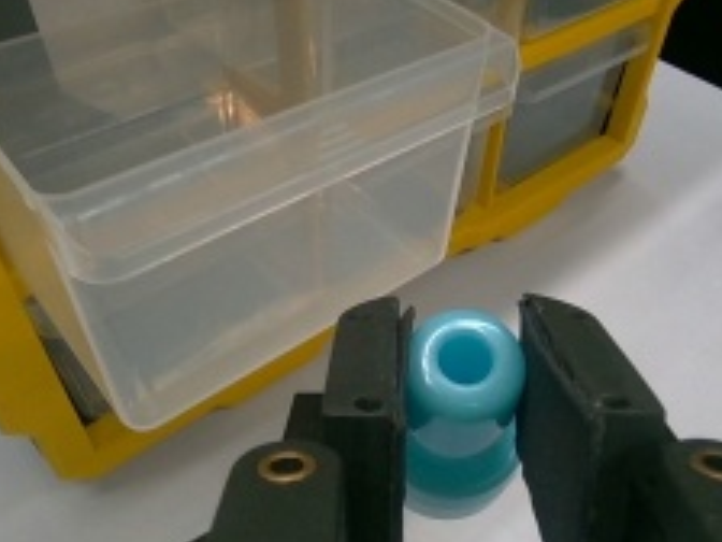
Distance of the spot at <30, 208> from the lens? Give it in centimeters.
Estimated at 12.9 cm.
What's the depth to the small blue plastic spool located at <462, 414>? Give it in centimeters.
Approximately 8.8 cm.
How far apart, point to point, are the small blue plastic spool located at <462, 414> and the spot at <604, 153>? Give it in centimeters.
It's about 39.5 cm.
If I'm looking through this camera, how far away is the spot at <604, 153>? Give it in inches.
Maybe 17.5 in.
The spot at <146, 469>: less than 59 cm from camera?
Yes.
